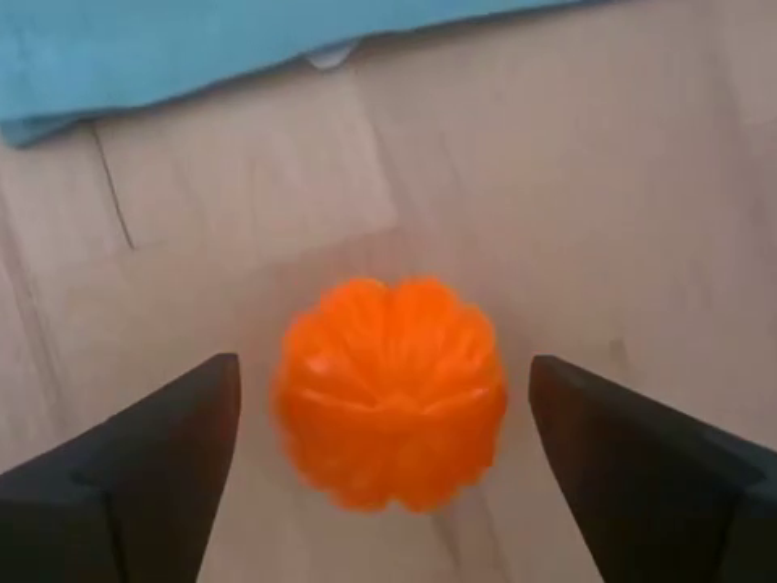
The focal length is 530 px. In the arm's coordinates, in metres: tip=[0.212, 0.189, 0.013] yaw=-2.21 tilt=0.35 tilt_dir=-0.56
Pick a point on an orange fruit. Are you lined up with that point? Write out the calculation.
Orange fruit: at (390, 389)
Going straight down, the gripper lands at: (399, 378)
Offset right in the picture ≈ -0.002 m
Offset up in the picture ≈ 0.000 m
Picture right, in the arm's axes = (cos(yaw), sin(yaw)) = (cos(-2.21), sin(-2.21)) = (-0.597, -0.803)
Picture up, in the arm's axes = (-sin(yaw), cos(yaw)) = (0.803, -0.597)
Move = offset right * picture right + offset up * picture up = -0.002 * (-0.597, -0.803) + 0.000 * (0.803, -0.597) = (0.001, 0.002) m
New position = tip + move = (0.212, 0.189) + (0.001, 0.002) = (0.213, 0.191) m
Distance to move = sqrt(0.001^2 + 0.002^2) = 0.002 m
Lined up (within 0.02 m)? 0.002 < 0.02, so yes
